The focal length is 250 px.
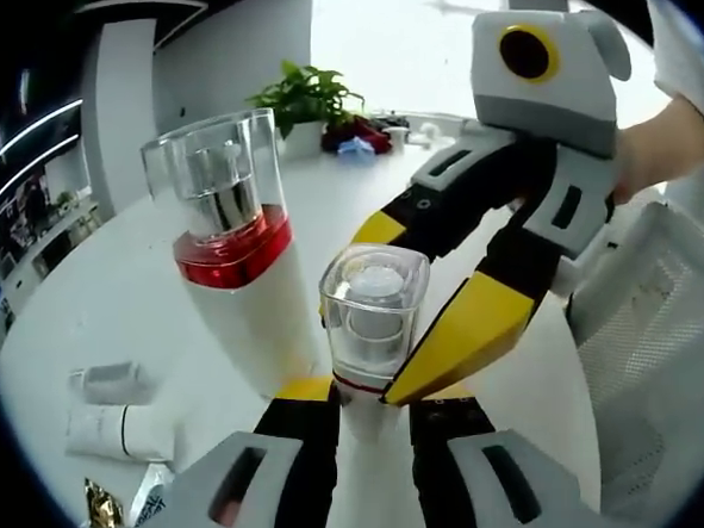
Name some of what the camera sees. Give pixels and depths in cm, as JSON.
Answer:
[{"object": "potted plant", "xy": [306, 101], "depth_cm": 65.8}, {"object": "small bottle", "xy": [372, 333], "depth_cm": 6.7}, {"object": "taller white pump bottle", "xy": [241, 290], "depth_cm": 7.0}]

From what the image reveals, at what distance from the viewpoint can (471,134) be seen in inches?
4.45

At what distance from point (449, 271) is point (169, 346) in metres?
0.303

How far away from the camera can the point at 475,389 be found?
150mm

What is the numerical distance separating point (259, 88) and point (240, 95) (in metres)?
0.232

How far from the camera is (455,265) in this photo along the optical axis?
0.274m

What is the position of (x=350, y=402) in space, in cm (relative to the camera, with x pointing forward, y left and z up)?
(8.6, 0.1, -5.3)

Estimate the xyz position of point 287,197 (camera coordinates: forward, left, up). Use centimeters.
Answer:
(47.8, 12.8, 13.2)

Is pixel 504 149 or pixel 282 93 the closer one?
pixel 504 149

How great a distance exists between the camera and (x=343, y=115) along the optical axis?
79.3cm

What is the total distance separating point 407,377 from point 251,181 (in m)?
0.074

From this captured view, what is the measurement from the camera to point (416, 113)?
1.793m

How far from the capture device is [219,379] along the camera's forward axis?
0.536 feet

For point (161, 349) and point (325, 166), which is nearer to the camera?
point (161, 349)

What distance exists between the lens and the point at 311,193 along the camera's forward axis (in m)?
0.489

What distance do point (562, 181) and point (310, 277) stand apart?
239mm

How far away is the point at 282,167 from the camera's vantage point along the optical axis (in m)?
0.722

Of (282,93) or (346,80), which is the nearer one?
(282,93)
